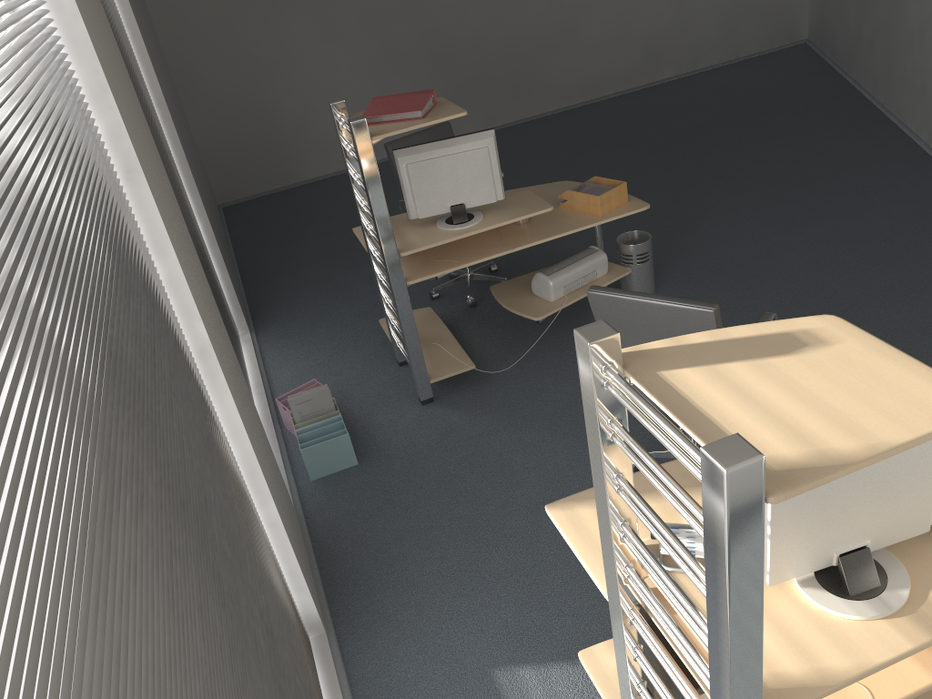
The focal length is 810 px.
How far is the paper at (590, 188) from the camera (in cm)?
443.5
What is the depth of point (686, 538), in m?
1.909
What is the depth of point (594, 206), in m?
4.424
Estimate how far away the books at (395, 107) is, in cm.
390.9
